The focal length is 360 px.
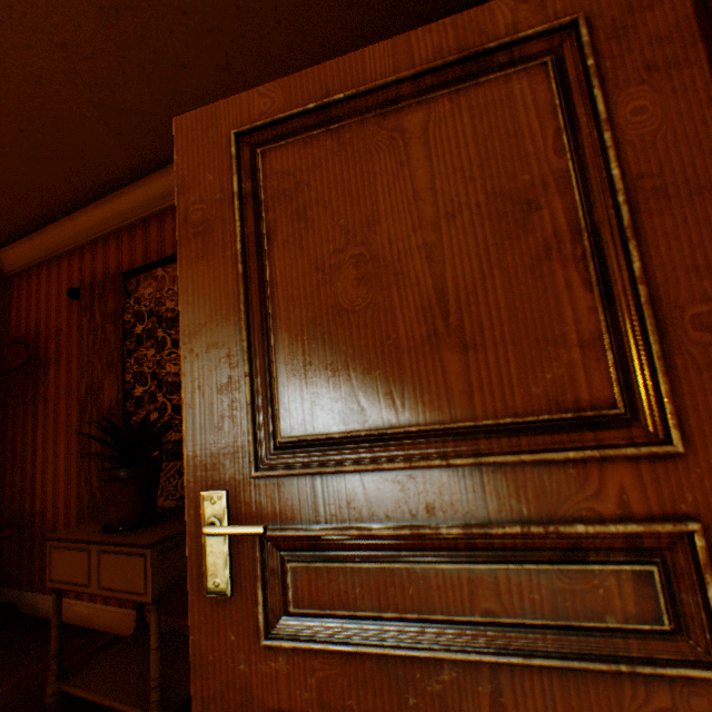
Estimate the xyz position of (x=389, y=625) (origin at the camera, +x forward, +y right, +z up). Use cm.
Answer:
(74, 7, -56)

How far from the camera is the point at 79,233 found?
3.02 m

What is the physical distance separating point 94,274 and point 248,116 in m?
2.75

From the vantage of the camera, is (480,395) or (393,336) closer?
(480,395)

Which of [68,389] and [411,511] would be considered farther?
[68,389]

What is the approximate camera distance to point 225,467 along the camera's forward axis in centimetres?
88

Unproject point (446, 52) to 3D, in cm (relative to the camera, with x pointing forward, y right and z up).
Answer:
(84, 21, 72)

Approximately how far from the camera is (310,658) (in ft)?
2.52

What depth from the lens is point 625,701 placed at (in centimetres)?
62

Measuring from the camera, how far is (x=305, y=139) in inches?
35.9

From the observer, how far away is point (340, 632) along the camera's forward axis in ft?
2.50

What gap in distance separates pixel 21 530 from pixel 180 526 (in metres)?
2.45

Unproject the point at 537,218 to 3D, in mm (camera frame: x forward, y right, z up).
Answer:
(739, 377, 285)

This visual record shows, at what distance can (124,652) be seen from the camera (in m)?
1.95

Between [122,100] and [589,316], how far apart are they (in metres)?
2.60

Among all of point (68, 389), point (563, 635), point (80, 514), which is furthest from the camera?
point (68, 389)

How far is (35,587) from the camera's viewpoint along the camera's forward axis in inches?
114

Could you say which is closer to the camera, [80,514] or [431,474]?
[431,474]

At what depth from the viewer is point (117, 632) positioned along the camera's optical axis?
2461 millimetres

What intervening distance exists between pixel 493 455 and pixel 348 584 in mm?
410

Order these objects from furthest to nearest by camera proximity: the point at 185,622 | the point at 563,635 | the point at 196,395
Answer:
the point at 185,622, the point at 196,395, the point at 563,635

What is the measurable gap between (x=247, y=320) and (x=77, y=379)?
9.44ft

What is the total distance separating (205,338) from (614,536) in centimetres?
99
